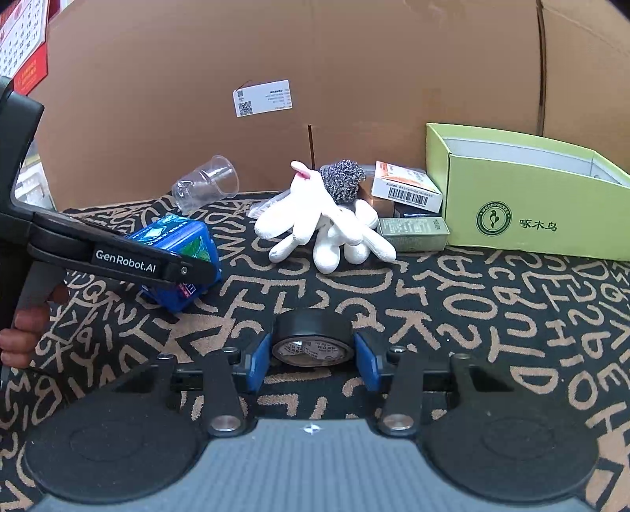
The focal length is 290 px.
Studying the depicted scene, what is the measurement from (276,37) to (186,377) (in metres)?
0.396

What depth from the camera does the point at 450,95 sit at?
0.305 metres

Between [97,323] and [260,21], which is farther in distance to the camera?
[260,21]

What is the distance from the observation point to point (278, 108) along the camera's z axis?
0.355 m

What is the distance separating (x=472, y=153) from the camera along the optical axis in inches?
12.86

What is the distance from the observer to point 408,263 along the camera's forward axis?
0.241 m

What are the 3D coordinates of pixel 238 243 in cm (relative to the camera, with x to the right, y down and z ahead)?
(-7.5, -2.5, 29.6)

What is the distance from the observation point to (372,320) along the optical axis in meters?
0.191

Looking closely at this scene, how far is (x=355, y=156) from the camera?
38.2 cm

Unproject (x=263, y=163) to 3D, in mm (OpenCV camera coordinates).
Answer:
(-70, -153, 408)

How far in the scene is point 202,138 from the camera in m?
0.395

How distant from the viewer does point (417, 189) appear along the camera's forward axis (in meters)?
0.252

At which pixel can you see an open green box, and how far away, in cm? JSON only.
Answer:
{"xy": [532, 212], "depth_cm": 21.1}

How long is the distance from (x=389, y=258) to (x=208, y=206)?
27.6cm

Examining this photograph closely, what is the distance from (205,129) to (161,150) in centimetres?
9.4

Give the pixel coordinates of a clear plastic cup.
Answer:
(207, 184)

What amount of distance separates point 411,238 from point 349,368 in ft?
0.437

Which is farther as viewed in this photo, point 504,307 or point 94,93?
point 94,93

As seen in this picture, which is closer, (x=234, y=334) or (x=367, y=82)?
(x=234, y=334)

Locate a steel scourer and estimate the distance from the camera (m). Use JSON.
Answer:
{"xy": [343, 180], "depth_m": 0.292}
